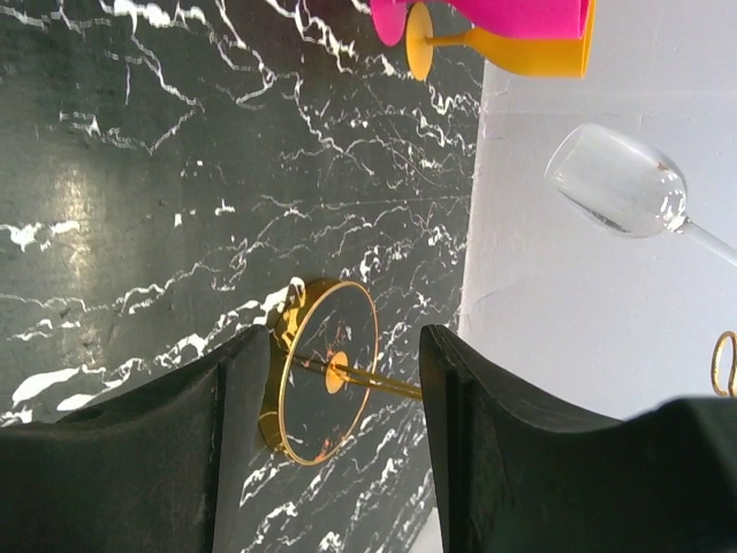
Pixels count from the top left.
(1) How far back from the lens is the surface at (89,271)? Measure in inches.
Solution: 7.9 inches
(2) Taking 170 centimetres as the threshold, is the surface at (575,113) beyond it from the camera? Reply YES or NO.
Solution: NO
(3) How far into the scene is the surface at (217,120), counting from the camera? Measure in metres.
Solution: 0.254 metres
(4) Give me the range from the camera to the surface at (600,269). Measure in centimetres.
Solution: 72.4 centimetres
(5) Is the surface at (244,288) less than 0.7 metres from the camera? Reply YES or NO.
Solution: YES
